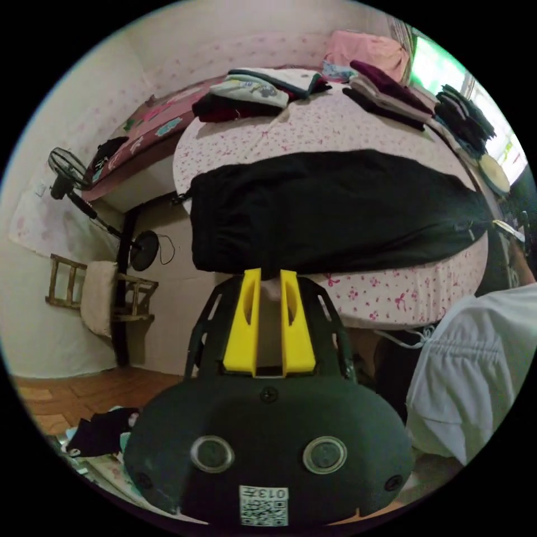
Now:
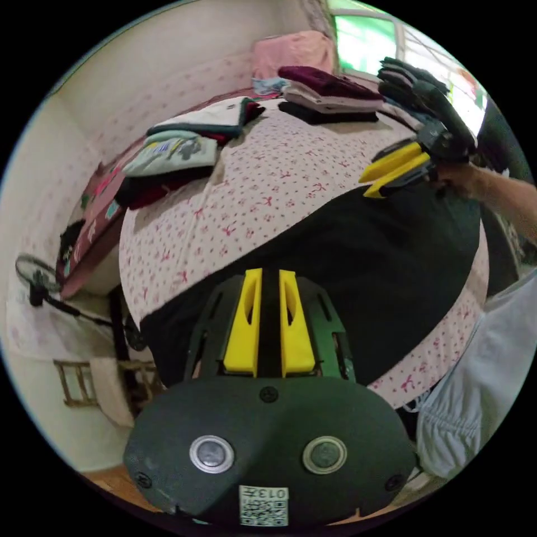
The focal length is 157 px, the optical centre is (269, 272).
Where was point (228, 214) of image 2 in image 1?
[287, 140]
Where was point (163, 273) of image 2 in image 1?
[221, 162]
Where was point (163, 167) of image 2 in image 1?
[245, 96]
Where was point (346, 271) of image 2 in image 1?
[366, 192]
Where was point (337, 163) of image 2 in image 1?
[377, 140]
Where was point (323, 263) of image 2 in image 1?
[351, 182]
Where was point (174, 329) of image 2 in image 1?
[229, 182]
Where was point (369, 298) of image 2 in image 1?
[380, 213]
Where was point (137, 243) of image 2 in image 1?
[199, 144]
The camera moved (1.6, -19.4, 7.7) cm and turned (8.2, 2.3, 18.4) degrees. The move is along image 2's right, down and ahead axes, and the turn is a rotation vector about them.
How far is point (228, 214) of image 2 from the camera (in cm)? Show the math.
Match in image 1: (287, 140)
Lens distortion: too large to triangulate
Depth by eye: about 33.6 cm
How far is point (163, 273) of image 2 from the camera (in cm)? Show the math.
Match in image 1: (221, 162)
Lens distortion: too large to triangulate
Depth by eye: about 31.3 cm
